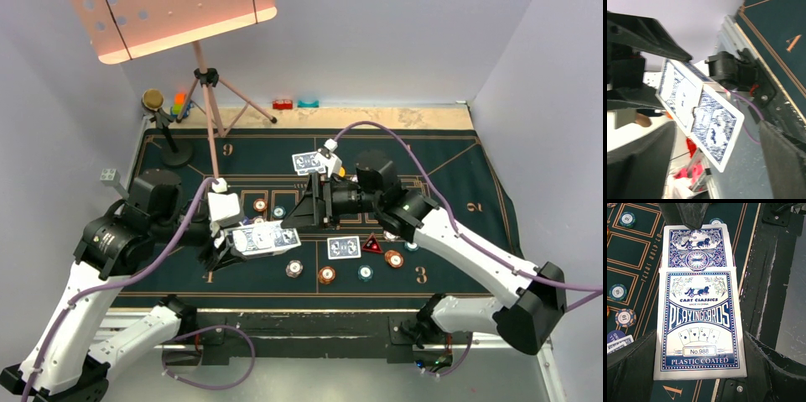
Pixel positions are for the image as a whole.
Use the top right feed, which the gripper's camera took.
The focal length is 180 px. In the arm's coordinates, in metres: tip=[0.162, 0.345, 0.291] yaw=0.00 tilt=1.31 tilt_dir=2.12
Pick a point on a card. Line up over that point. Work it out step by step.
Card: at (717, 128)
Where the gripper would land: (725, 133)
Error right in the picture ≈ -0.008 m
Error up in the picture ≈ 0.004 m
Picture right, in the arm's axes = (cos(yaw), sin(yaw)) = (cos(0.00), sin(0.00)) = (1.000, 0.000)
Picture up, in the arm's axes = (-sin(yaw), cos(yaw)) = (0.000, 1.000)
Move = error right × picture right + error up × picture up = -0.008 × (1.000, 0.000) + 0.004 × (0.000, 1.000) = (-0.008, 0.004) m
Target = tip + move = (0.162, 0.345) + (-0.008, 0.004) = (0.154, 0.349) m
Length of the move = √((-0.008)² + 0.004²) = 0.009 m
Lined up already (within 0.02 m)? 0.009 < 0.02, so yes
